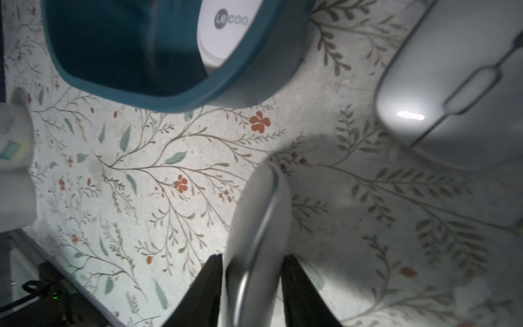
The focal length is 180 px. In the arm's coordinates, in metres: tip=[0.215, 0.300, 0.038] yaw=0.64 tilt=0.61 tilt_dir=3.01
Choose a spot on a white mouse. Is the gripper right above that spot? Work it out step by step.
White mouse: at (226, 25)
Spot straight below the gripper: (255, 265)
Offset right in the picture ~ -0.015 m
Offset up in the picture ~ 0.114 m
Picture right, in the arm's axes = (cos(yaw), sin(yaw)) = (cos(0.64), sin(0.64)) = (0.802, 0.597)
Picture up, in the arm's axes = (-sin(yaw), cos(yaw)) = (-0.597, 0.802)
Move = offset right * picture right + offset up * picture up = -0.015 * (0.802, 0.597) + 0.114 * (-0.597, 0.802) = (-0.080, 0.082) m
Goal = tip + move = (0.215, 0.300) + (-0.080, 0.082) = (0.135, 0.382) m
Distance to move = sqrt((-0.080)**2 + 0.082**2) = 0.115 m
Lined up (within 0.02 m)? 0.115 >= 0.02, so no
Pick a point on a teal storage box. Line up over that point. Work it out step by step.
Teal storage box: at (127, 42)
Spot straight below the gripper: (255, 265)
Offset right in the picture ~ -0.118 m
Offset up in the picture ~ 0.136 m
Picture right, in the arm's axes = (cos(yaw), sin(yaw)) = (cos(0.64), sin(0.64)) = (0.802, 0.597)
Picture up, in the arm's axes = (-sin(yaw), cos(yaw)) = (-0.597, 0.802)
Move = offset right * picture right + offset up * picture up = -0.118 * (0.802, 0.597) + 0.136 * (-0.597, 0.802) = (-0.176, 0.039) m
Goal = tip + move = (0.215, 0.300) + (-0.176, 0.039) = (0.039, 0.339) m
Distance to move = sqrt((-0.176)**2 + 0.039**2) = 0.180 m
Lined up before the move (within 0.02 m)? 0.180 >= 0.02, so no
